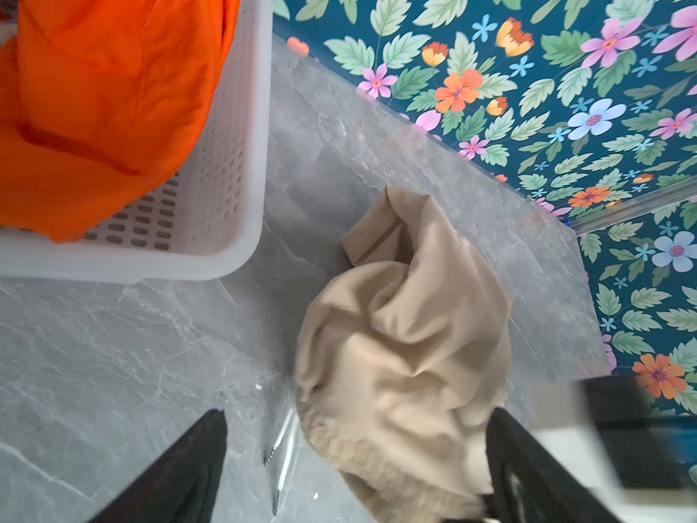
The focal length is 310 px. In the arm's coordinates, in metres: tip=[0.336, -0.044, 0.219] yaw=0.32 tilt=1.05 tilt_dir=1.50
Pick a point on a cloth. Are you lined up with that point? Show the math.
Cloth: pixel (405, 349)
Where the gripper would land if lowered vertically: (212, 421)
Gap right in the image ~ 0.087 m
Gap up in the image ~ 0.041 m
Image right, in the arm's axes = (cos(yaw), sin(yaw)) = (cos(0.32), sin(0.32)) = (0.949, 0.315)
Image up, in the arm's axes = (-sin(yaw), cos(yaw)) = (-0.315, 0.949)
Move = gap right * image right + gap up * image up = 0.087 * (0.949, 0.315) + 0.041 * (-0.315, 0.949) = (0.070, 0.066) m
Target = tip + move = (0.336, -0.044) + (0.070, 0.066) = (0.406, 0.022) m
Distance to move = sqrt(0.070**2 + 0.066**2) = 0.096 m
Lined up (within 0.02 m)? 0.096 >= 0.02, so no
